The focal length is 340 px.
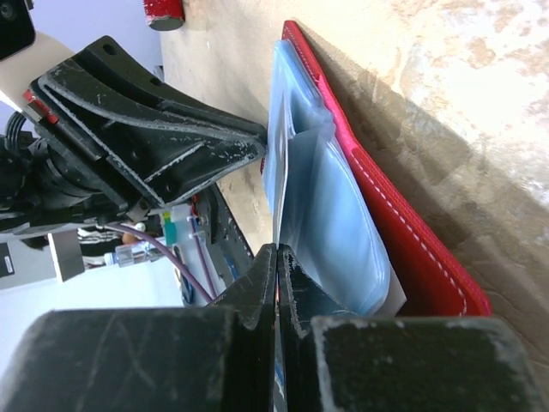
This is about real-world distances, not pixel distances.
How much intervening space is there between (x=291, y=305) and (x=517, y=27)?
0.084m

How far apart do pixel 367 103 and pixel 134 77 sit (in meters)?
0.153

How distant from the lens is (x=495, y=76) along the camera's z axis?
0.085 metres

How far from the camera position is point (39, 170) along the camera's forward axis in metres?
0.240

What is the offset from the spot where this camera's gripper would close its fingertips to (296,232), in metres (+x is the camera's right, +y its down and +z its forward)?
(0.009, -0.008, 0.013)

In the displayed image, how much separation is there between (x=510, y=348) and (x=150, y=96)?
21.9 centimetres

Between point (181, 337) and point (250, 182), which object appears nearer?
point (181, 337)

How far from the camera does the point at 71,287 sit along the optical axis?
2766 mm

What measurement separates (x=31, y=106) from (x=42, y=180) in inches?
3.25

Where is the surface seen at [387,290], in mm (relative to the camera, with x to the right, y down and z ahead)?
(33, 25, 104)

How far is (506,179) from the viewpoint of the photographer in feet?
0.286

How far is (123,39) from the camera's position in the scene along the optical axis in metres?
0.568

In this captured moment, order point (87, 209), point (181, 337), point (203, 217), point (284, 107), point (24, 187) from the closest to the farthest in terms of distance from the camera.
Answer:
point (181, 337) < point (284, 107) < point (24, 187) < point (87, 209) < point (203, 217)

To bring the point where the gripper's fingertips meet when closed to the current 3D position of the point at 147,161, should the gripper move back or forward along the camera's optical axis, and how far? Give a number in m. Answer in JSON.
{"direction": "forward", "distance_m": 0.061}

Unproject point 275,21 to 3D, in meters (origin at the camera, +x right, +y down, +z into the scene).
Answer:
(-0.003, -0.103, 0.183)

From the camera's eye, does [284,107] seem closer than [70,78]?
Yes

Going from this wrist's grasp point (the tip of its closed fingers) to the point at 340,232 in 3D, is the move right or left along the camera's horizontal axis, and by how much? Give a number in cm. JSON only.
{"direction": "right", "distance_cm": 2.4}

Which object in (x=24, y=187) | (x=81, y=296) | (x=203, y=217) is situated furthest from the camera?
(x=81, y=296)

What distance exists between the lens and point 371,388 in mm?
29

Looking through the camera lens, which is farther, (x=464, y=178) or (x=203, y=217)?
(x=203, y=217)

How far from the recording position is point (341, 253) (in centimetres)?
12.9

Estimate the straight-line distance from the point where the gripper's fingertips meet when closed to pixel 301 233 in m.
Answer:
0.018

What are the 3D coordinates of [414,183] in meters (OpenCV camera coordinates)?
(0.046, -0.010, 0.116)

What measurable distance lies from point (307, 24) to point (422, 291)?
12.7cm

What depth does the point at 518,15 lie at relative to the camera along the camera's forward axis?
77 millimetres

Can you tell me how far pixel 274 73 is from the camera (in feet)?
0.556

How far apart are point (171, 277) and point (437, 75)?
3098mm
